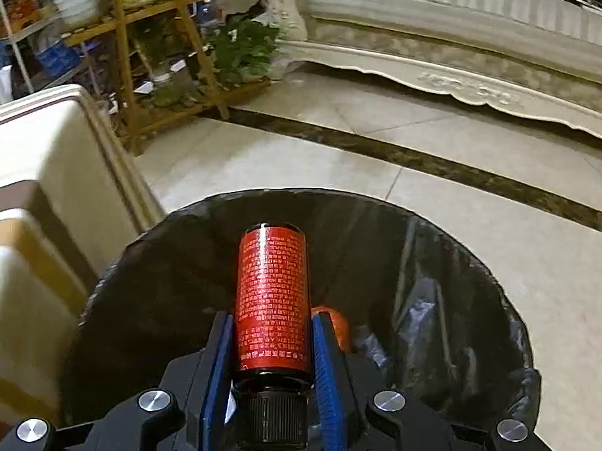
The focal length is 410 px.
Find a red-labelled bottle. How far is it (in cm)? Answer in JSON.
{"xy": [274, 377], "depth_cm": 10.2}
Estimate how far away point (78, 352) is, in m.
0.217
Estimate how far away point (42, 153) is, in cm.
25.8
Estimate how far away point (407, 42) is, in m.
1.254
